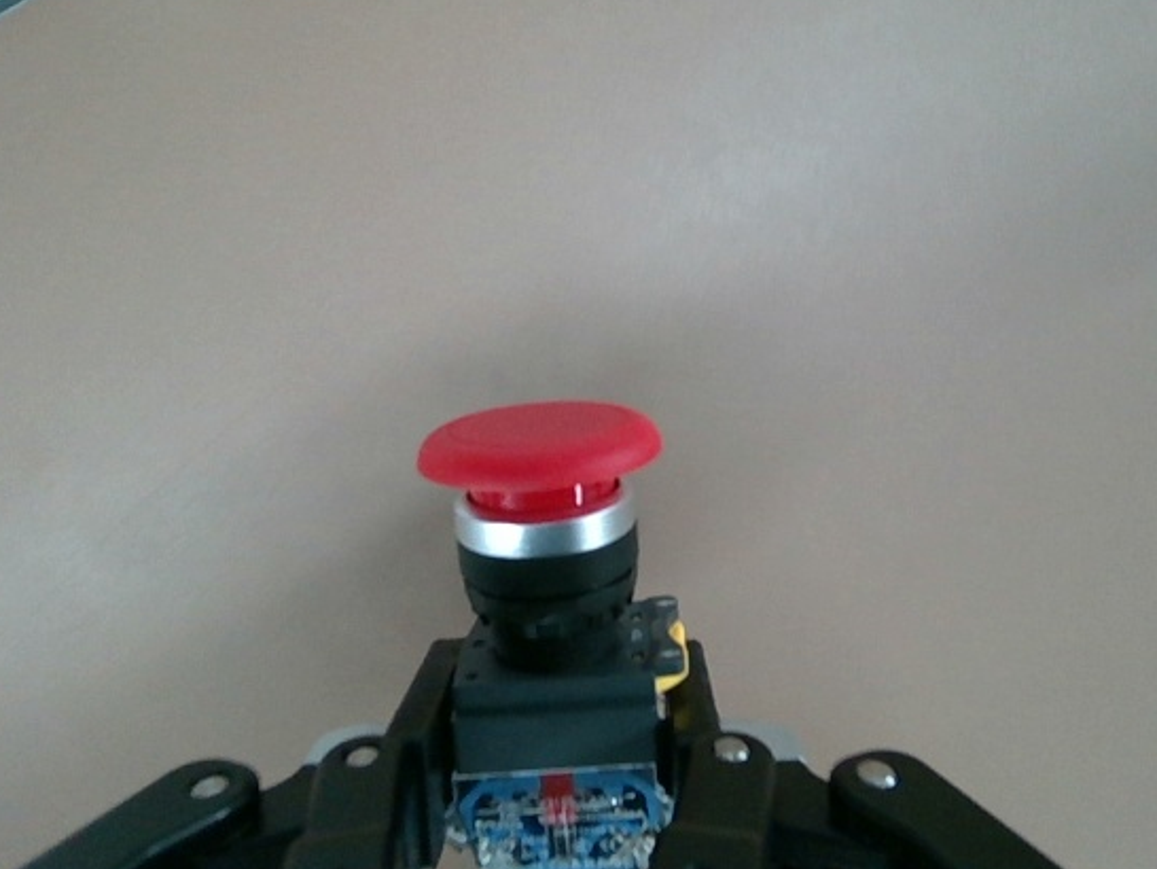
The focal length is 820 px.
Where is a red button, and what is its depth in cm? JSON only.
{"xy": [532, 463], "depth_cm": 13.5}
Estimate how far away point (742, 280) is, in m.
0.39
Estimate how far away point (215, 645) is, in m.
0.43
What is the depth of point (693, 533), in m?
0.41
